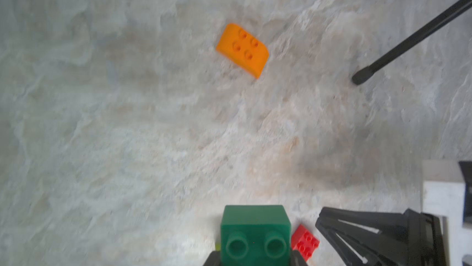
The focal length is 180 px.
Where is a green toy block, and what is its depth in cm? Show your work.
Location: (254, 227)
Opposite edges: (220, 257), (289, 257)
Apparent size = 289 - 220 = 69 px
Actual size ≈ 2.9 cm
Distance from the camera = focal length · actual size / apparent size = 180 · 2.9 / 69 = 7.6 cm
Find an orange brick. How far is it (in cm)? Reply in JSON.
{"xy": [241, 47], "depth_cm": 21.3}
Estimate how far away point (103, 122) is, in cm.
19.8
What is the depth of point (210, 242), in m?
0.24
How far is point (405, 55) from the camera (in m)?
0.30
